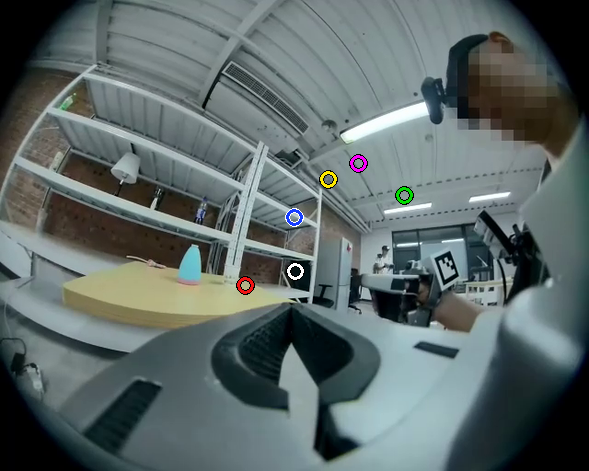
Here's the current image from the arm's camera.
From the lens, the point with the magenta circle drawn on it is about 2.39m away.
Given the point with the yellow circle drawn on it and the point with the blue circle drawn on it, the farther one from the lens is the point with the yellow circle drawn on it.
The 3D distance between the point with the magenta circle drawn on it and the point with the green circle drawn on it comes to 1.53m.
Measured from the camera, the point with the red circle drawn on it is 0.63m away.
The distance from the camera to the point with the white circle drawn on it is 2.11m.
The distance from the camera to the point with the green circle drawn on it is 2.77m.
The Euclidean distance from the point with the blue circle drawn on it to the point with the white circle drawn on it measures 0.93m.
